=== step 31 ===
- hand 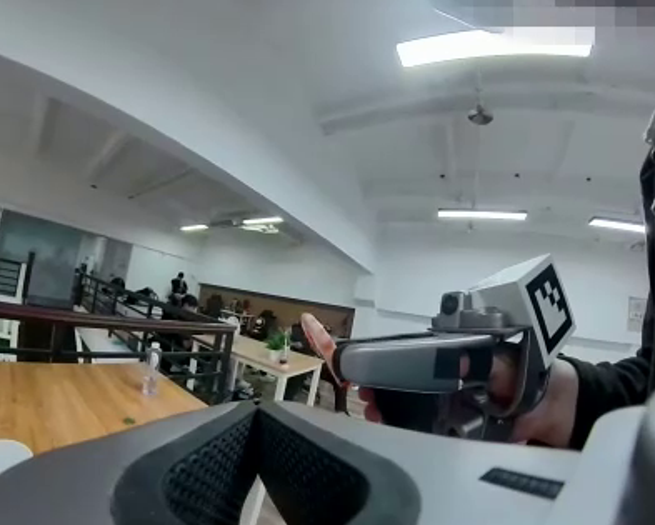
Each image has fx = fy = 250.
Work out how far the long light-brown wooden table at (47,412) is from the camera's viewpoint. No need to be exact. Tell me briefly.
The long light-brown wooden table at (47,412) sits about 0.4 metres away.

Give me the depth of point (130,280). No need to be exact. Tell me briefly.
The camera is 4.4 metres from point (130,280).

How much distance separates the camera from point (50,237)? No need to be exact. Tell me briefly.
The depth is 3.3 metres.

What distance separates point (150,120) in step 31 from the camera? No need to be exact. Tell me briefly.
Roughly 1.0 metres.

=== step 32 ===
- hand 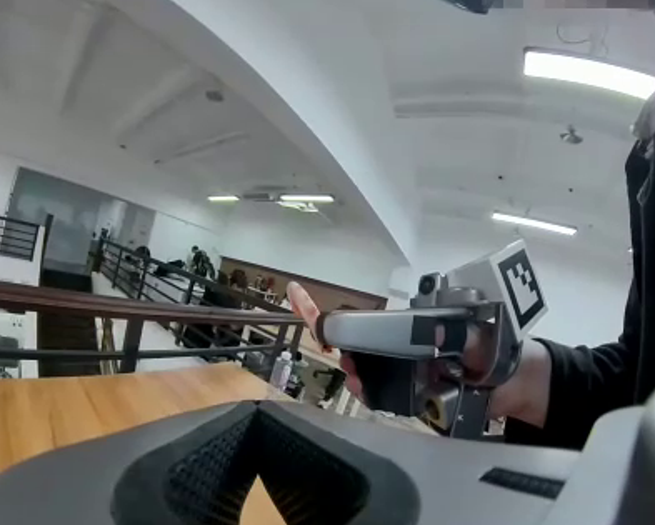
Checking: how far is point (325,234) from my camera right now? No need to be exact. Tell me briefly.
It's about 5.1 metres away.

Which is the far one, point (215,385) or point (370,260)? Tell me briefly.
The farther one is point (370,260).

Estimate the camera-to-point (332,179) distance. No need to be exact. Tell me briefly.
Approximately 1.8 metres.

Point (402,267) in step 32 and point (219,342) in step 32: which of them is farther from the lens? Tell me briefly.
Point (402,267) in step 32 is more distant.

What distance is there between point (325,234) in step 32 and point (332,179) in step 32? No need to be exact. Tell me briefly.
Looks like 3.3 metres.

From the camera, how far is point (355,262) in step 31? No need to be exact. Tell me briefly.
It's about 3.6 metres away.

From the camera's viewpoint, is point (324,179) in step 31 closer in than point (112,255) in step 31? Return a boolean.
True

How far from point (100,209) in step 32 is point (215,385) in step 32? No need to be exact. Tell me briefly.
They're about 5.4 metres apart.

